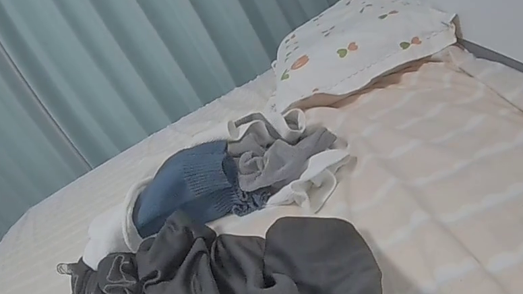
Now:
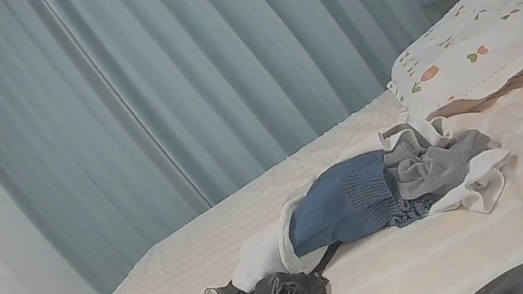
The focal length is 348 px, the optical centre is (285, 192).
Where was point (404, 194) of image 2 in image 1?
[242, 186]
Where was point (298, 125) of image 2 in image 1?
[185, 93]
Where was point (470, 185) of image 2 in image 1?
[303, 183]
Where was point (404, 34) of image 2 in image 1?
[301, 13]
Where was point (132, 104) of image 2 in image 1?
[16, 56]
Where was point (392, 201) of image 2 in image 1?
[232, 190]
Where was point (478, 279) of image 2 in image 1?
hidden
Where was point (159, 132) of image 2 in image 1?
[42, 88]
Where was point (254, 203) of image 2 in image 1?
[126, 172]
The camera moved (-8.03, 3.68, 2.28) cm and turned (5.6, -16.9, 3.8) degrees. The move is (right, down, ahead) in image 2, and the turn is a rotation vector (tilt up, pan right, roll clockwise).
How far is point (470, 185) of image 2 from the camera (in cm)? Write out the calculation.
Same point in image 1: (303, 183)
Lens distortion: too large to triangulate
Estimated depth: about 42.0 cm
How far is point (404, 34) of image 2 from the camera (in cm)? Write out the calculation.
Same point in image 1: (301, 13)
Lens distortion: too large to triangulate
Estimated depth: about 147.6 cm
